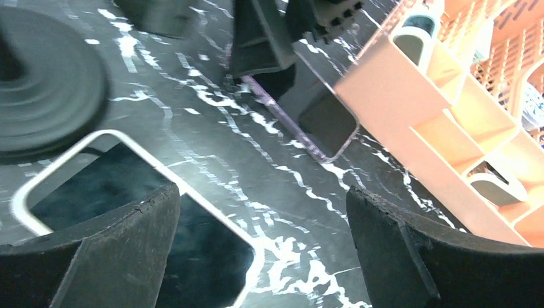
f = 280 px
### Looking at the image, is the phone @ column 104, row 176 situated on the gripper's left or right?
left

